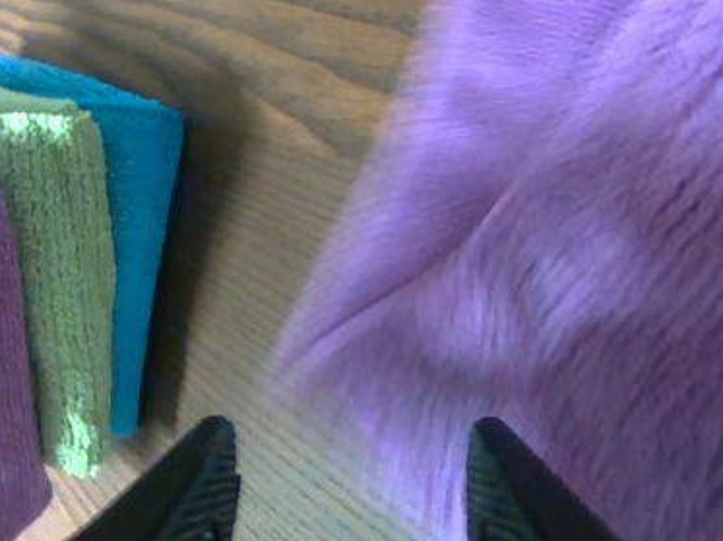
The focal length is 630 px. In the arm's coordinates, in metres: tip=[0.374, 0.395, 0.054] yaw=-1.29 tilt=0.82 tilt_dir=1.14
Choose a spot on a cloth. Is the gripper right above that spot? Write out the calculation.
Cloth: at (702, 179)
Going straight down, the gripper lands at: (510, 406)
Error right in the image ~ 0.040 m
Error up in the image ~ 0.047 m
Image right, in the arm's axes = (cos(yaw), sin(yaw)) = (cos(-1.29), sin(-1.29)) = (0.277, -0.961)
Image up, in the arm's axes = (-sin(yaw), cos(yaw)) = (0.961, 0.277)
Move = error right * image right + error up * image up = 0.040 * (0.277, -0.961) + 0.047 * (0.961, 0.277) = (0.056, -0.025) m
Target = tip + move = (0.374, 0.395) + (0.056, -0.025) = (0.430, 0.370) m
Length of the move = sqrt(0.056**2 + (-0.025)**2) = 0.061 m
Lined up (within 0.02 m)? 0.061 >= 0.02, so no
